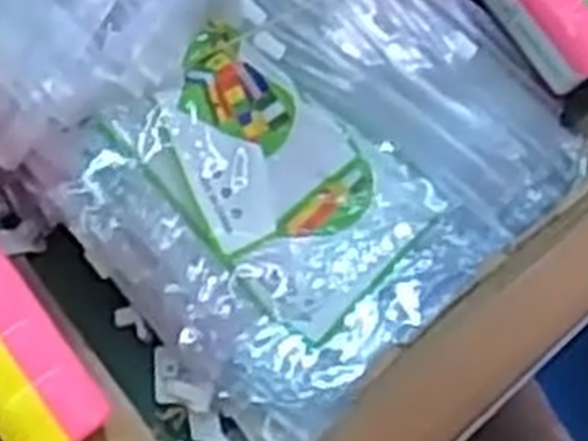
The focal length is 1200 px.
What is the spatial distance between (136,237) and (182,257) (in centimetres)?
1.6

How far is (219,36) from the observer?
40.6 cm

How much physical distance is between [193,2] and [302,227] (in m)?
0.086

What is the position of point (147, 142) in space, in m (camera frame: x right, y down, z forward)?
(-0.047, -0.025, 0.382)

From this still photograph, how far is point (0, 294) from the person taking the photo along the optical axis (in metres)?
0.368

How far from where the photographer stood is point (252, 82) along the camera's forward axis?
41.0cm

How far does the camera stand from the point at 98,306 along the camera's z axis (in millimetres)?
430

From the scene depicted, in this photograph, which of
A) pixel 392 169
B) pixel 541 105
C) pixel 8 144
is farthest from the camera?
pixel 541 105

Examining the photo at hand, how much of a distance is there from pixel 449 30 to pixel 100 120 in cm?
14.5

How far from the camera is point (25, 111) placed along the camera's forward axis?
0.374m

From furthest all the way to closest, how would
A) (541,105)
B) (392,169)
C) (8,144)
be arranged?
(541,105) > (392,169) > (8,144)

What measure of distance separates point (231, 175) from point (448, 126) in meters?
0.085

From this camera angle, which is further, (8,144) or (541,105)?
(541,105)

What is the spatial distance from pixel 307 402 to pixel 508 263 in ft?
0.268

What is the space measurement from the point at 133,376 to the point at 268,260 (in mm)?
66

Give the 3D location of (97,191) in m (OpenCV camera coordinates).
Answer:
(-0.065, -0.009, 0.391)

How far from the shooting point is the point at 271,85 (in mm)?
413

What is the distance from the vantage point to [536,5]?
1.480 feet

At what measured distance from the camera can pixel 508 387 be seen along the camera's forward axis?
0.428 meters

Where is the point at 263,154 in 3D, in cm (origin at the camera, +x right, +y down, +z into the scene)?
(-1.1, -2.3, 40.7)

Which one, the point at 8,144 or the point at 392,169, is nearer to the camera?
the point at 8,144

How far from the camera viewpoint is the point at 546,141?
461 mm
